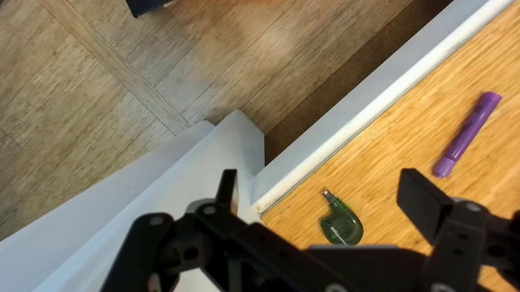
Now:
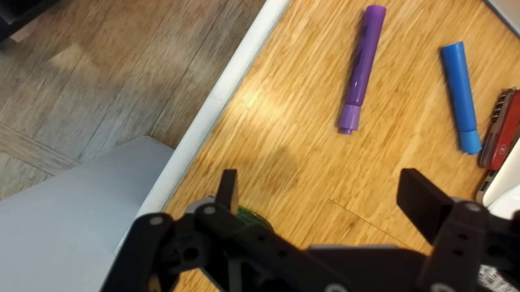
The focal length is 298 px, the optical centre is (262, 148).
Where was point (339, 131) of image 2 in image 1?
[432, 173]
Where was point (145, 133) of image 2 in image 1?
[239, 107]
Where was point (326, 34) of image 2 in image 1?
[447, 103]
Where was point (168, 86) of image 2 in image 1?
[269, 72]
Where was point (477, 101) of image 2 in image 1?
out of view
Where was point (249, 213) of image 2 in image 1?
[348, 209]
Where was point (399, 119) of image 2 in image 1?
[482, 178]
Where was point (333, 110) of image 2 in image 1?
[433, 157]
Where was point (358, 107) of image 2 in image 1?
[454, 161]
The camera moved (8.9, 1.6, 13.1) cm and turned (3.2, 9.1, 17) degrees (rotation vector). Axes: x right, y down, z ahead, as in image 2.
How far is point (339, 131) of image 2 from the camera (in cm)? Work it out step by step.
Same point in image 1: (432, 173)
Lens distortion: small
Without the rotation = (432, 173) rotated by (-3.2, -9.1, -17) degrees = (377, 147)
Parallax in x = 377 − 339 = 38 px
Pixels from centre = 377 − 262 = 115 px
Depth = (focal length × move right − pixels from centre × move ahead) / parallax = (298 × 8.9 − 115 × 13.1) / 38 = (2652.2 − 1506.5) / 38 = 1145.7 / 38 = 30.2 cm
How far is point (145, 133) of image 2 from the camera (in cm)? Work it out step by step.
Same point in image 1: (239, 107)
Lens distortion: small
Without the rotation = (239, 107) rotated by (-3.2, -9.1, -17) degrees = (182, 139)
Parallax in x = 182 − 145 = 37 px
Pixels from centre = 182 − 262 = -80 px
Depth = (focal length × move right − pixels from centre × move ahead) / parallax = (298 × 8.9 − (-80) × 13.1) / 37 = (2652.2 − (-1048)) / 37 = 3700.2 / 37 = 100.0 cm
